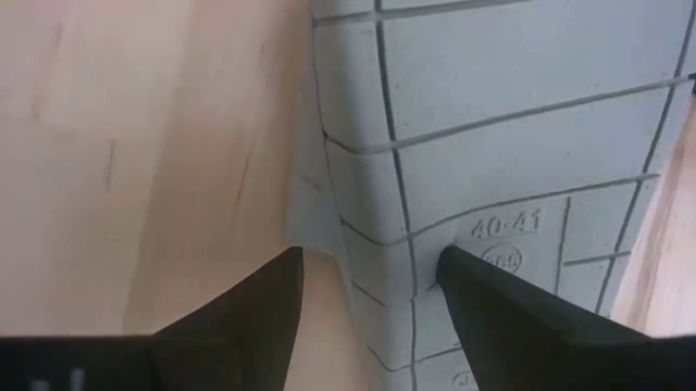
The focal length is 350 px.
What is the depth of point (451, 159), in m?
0.091
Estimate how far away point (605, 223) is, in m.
0.111
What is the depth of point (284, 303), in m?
0.081
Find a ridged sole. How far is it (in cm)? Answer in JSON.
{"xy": [511, 129], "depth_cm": 9.2}
